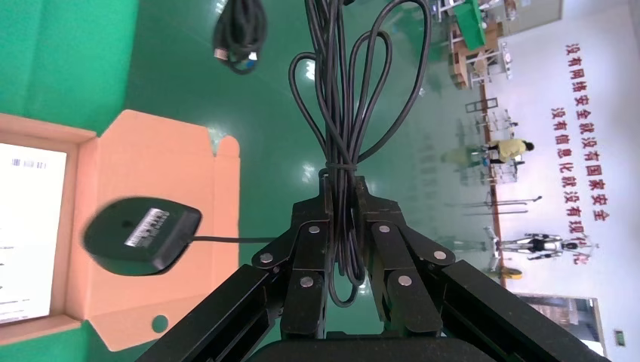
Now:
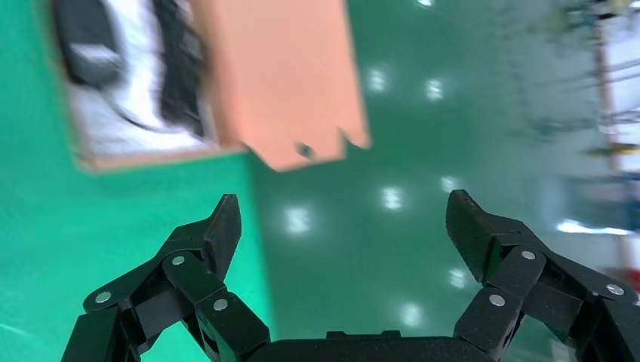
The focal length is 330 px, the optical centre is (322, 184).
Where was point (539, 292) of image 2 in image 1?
on the gripper
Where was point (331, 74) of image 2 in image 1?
[211, 236]
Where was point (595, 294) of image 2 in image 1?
on the gripper
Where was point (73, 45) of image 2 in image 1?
out of view
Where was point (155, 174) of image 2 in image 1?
out of view
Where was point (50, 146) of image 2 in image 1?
out of view
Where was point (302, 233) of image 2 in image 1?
out of view
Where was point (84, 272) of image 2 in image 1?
out of view
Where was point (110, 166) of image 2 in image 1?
out of view
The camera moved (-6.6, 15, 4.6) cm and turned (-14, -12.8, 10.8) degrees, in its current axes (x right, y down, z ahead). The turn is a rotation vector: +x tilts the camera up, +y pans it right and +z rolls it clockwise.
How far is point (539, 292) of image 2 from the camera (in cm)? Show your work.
Same point in image 1: it moves with the camera, so can't triangulate
Depth by eye ≈ 9.8 cm
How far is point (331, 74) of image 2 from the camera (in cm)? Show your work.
Same point in image 1: (211, 236)
Lens distortion: small
Without the rotation = (211, 236) rotated by (14, 12.8, -10.8) degrees = (293, 166)
Shift in y = 166 - 74 = 92 px
Pixels from centre = 166 - 184 = -18 px
Depth = (focal length × move down - pixels from centre × move ahead) / shift = (330 × 15 - (-18) × 4.6) / 92 = (4950 - (-82.8)) / 92 = 5032.8 / 92 = 54.7 cm
